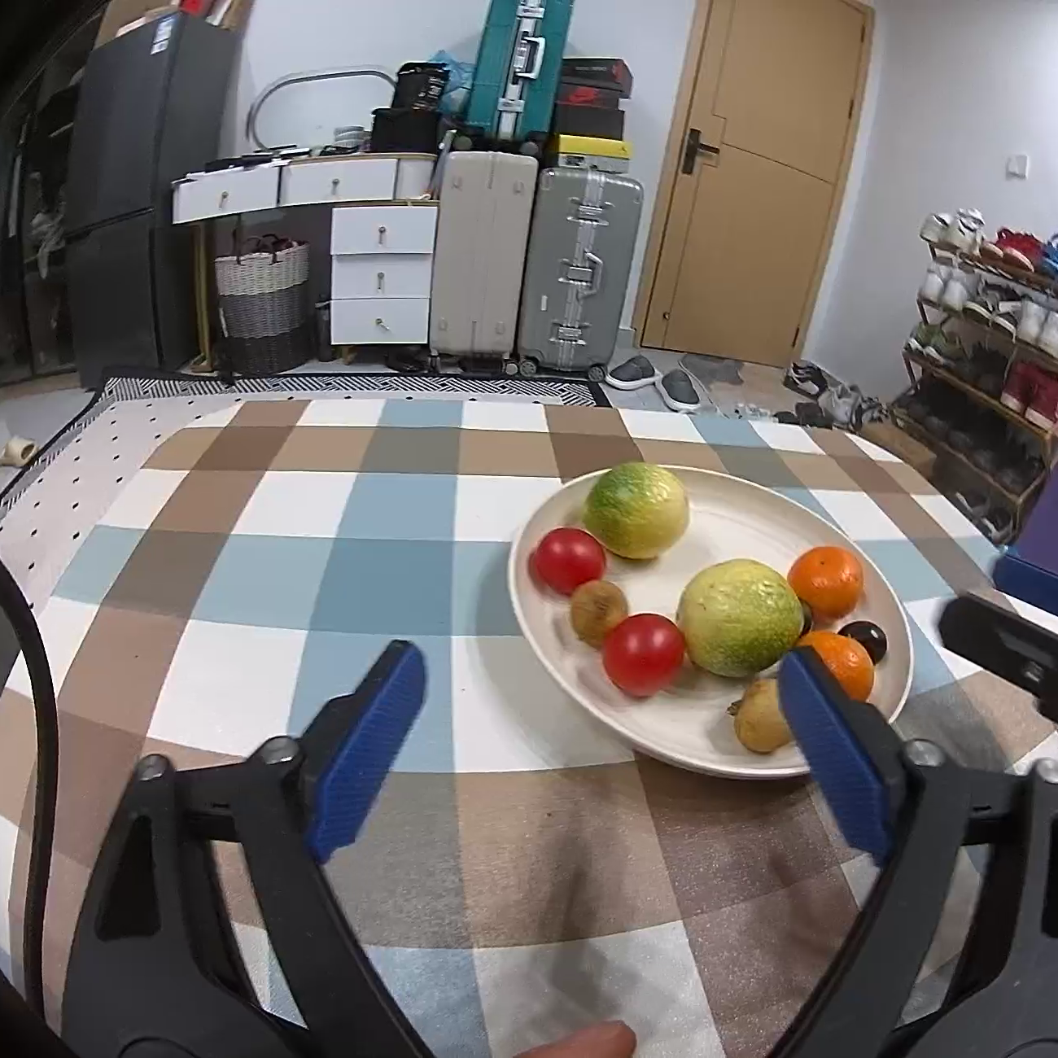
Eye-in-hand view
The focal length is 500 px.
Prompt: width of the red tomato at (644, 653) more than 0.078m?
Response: No

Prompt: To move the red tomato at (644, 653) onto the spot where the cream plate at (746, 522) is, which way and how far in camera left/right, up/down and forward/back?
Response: Right by 0.074m, up by 0.044m and forward by 0.125m

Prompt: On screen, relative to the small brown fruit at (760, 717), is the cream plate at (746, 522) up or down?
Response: Up

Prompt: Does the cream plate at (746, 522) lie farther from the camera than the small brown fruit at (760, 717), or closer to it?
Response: Farther

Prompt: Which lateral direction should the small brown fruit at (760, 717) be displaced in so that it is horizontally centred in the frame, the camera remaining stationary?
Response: Left

